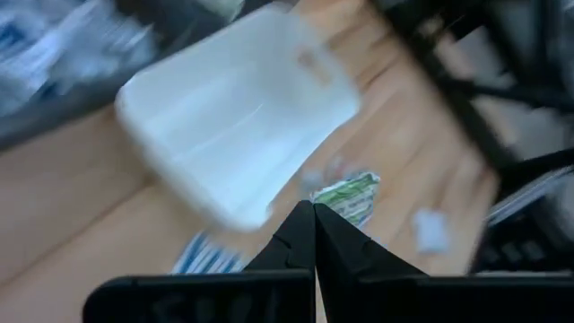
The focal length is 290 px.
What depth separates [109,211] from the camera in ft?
0.78

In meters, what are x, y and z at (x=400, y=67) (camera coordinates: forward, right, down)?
(0.511, 0.197, -0.171)

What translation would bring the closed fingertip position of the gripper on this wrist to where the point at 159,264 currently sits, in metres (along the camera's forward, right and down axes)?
(0.133, -0.119, 0.065)

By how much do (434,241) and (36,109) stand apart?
18.41 inches

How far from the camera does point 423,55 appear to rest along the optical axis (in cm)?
53.0

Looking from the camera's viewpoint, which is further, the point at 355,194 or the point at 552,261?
the point at 552,261

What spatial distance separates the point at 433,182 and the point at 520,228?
0.30m

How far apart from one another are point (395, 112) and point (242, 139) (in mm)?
274

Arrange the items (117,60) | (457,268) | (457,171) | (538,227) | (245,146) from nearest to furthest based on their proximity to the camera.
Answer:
(117,60)
(245,146)
(457,268)
(457,171)
(538,227)

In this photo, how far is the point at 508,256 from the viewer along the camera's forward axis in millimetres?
642

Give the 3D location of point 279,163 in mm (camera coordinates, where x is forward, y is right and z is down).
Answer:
(326, -11, -1)

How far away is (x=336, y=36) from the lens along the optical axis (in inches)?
17.75

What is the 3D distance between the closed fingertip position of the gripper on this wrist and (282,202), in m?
0.21

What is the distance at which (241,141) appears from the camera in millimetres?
312

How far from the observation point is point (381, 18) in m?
0.53

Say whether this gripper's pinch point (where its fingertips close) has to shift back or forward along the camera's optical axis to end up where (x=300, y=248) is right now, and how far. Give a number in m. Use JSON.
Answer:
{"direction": "back", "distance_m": 0.039}

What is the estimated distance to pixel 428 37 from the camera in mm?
545

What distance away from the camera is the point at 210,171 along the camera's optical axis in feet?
0.94

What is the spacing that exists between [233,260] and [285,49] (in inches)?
8.87

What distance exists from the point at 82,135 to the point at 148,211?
0.277ft

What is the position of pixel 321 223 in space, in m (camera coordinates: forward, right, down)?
(0.087, 0.010, 0.018)

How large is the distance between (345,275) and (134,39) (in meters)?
0.29

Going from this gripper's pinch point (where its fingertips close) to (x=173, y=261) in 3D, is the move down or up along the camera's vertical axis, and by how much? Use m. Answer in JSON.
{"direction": "down", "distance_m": 0.065}

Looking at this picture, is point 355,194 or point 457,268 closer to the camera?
point 355,194

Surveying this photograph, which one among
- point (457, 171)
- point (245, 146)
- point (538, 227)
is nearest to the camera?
point (245, 146)

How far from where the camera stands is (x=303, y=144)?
338 millimetres

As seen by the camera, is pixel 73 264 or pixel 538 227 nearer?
pixel 73 264
